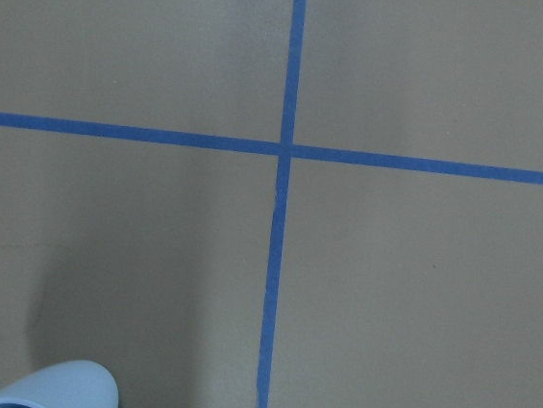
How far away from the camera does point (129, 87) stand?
343 mm

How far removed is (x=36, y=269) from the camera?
0.339 metres

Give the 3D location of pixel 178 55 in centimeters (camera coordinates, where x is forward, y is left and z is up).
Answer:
(34.5, 7.2, 11.6)

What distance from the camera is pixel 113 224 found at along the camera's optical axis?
0.342 m

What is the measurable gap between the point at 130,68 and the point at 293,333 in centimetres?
24.1

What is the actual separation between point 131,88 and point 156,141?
0.046 meters

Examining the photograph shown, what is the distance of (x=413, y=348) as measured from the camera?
0.351 meters

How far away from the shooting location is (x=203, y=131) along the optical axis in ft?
1.133

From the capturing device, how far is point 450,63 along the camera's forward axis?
13.95 inches

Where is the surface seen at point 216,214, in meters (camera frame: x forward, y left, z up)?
(0.345, 0.042, -0.008)

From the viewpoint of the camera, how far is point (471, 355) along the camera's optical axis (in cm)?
35.3

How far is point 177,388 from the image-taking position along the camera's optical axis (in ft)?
1.123

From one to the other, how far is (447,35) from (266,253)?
0.750 feet

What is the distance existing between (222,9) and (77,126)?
14.4 cm

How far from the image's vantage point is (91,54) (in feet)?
1.123

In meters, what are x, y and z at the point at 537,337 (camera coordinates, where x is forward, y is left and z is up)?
(0.355, -0.216, -0.108)

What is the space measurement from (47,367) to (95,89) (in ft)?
0.699

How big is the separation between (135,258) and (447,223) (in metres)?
0.247
